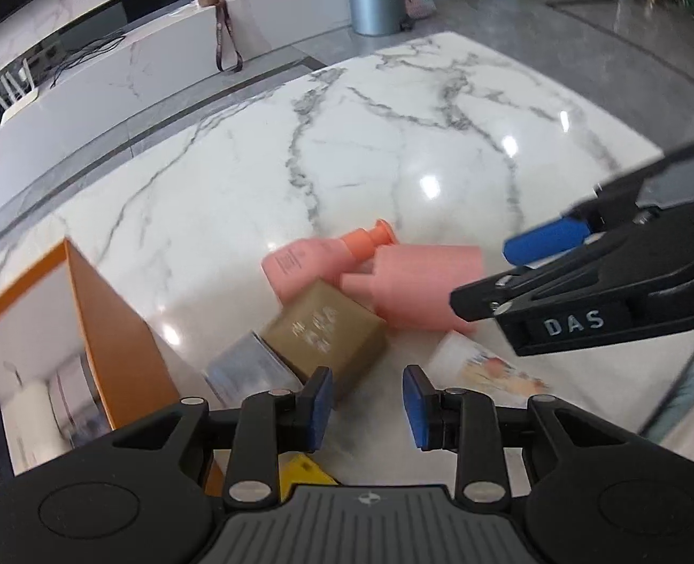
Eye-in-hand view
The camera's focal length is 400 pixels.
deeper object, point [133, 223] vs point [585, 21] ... point [585, 21]
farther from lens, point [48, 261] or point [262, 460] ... point [48, 261]
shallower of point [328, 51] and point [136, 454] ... point [136, 454]
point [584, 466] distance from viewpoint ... 0.059 meters
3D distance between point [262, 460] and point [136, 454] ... 0.026 meters
